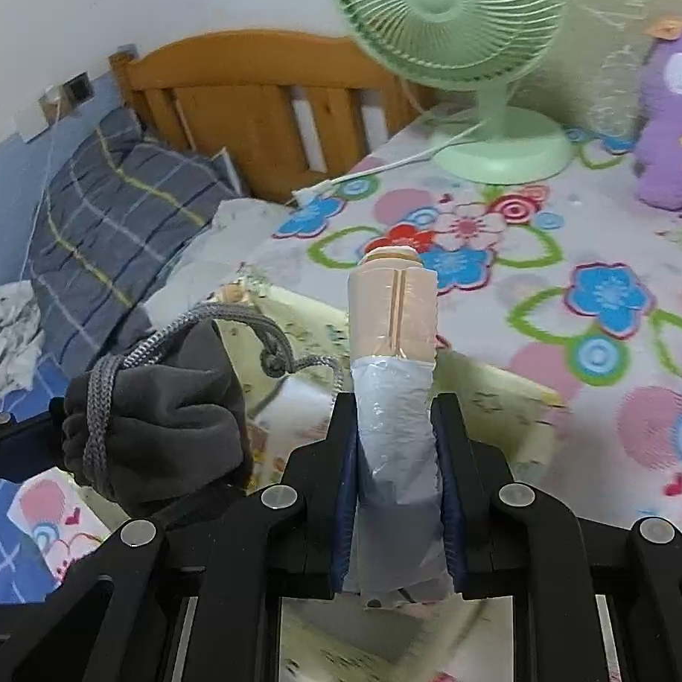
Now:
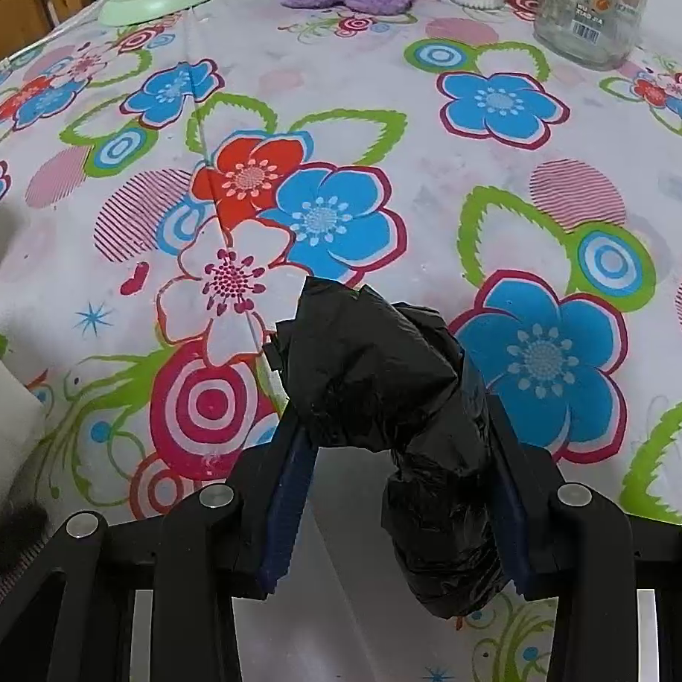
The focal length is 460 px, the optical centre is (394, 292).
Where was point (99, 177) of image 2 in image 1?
[596, 386]
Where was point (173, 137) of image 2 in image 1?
[643, 352]
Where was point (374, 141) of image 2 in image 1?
out of view
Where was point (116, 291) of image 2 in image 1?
[662, 493]
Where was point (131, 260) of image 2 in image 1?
[667, 469]
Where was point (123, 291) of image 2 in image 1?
[668, 493]
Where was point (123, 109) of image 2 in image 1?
[570, 306]
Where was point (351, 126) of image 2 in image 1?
out of view
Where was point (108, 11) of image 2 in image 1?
[447, 157]
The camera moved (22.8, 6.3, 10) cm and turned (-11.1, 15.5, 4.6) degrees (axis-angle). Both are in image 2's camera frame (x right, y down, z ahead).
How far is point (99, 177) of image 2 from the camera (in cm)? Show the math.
In image 1: (596, 386)
Lens distortion: too large to triangulate
Estimated depth ≈ 22.2 cm
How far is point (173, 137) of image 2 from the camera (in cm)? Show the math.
In image 1: (643, 352)
Lens distortion: too large to triangulate
Estimated depth ≈ 24.0 cm
